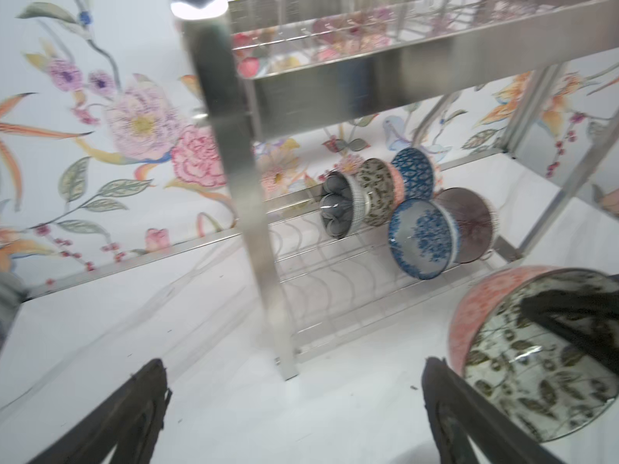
The blue floral bowl at column 423, row 229 is fixed. To meet it, should the leaf-patterned bowl at column 547, row 385 go farther from the camera or closer to the camera? Reply with one of those two words.
Farther.
If someone slid the leaf-patterned bowl at column 547, row 385 over to the blue floral bowl at column 423, row 229, would it travel up or down in the frame?
Up.
Suppose the gripper slides to the right. Is it moving toward the leaf-patterned bowl at column 547, row 385?
Yes.
Which side should the blue floral bowl at column 423, row 229 be moved toward, right or left in this photo, to come in line with the gripper?
Left.
